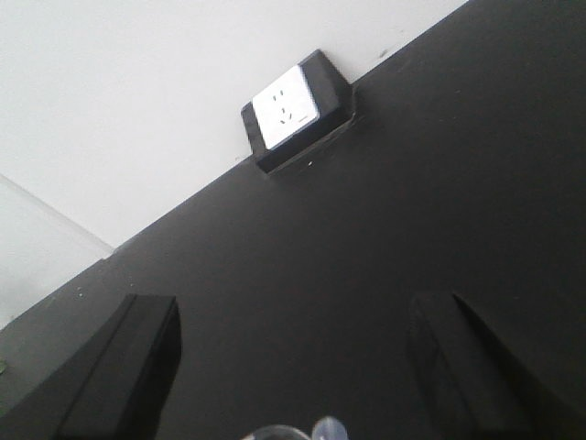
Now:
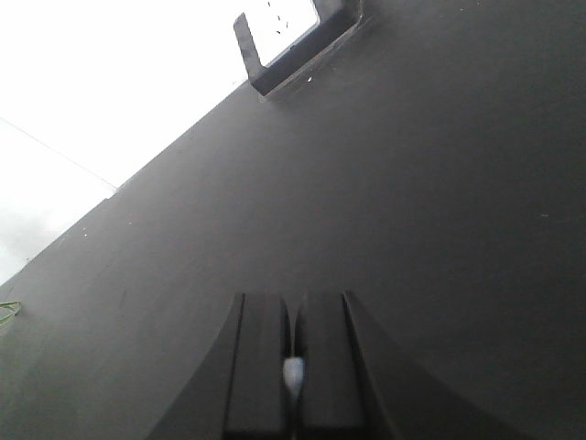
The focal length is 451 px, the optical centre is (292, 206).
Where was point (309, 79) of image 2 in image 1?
[310, 163]
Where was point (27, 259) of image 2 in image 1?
[12, 317]
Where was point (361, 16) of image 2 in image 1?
[354, 113]
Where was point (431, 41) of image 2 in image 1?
[416, 143]
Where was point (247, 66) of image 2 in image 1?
[253, 147]
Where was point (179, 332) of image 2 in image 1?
[189, 391]
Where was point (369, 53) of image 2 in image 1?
[363, 147]
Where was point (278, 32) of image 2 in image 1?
[282, 122]
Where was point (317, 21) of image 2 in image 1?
[317, 116]
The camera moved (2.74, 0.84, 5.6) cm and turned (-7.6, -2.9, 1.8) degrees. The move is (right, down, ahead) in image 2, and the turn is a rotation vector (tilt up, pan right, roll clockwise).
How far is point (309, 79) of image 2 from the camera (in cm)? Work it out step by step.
Match in image 1: (310, 163)
Lens distortion: small
Without the rotation = (310, 163) rotated by (7.6, 2.9, -1.8) degrees = (331, 100)
Shift in x = 331 − 309 = 22 px
Pixels from centre = 331 − 292 = 39 px
Depth = (focal length × move right − pixels from centre × move ahead) ÷ shift = (451 × 2.74 − 39 × 5.6) ÷ 22 = (1235.74 − 218.4) ÷ 22 = 1017.34 ÷ 22 = 46.2 cm
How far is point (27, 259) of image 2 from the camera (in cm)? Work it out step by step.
Match in image 1: (12, 317)
Lens distortion: small
Without the rotation = (12, 317) rotated by (7.6, 2.9, -1.8) degrees = (51, 261)
Shift in x = 51 − 27 = 24 px
Pixels from centre = 51 − 292 = -241 px
Depth = (focal length × move right − pixels from centre × move ahead) ÷ shift = (451 × 2.74 − (-241) × 5.6) ÷ 24 = (1235.74 − (-1349.6)) ÷ 24 = 2585.34 ÷ 24 = 107.7 cm
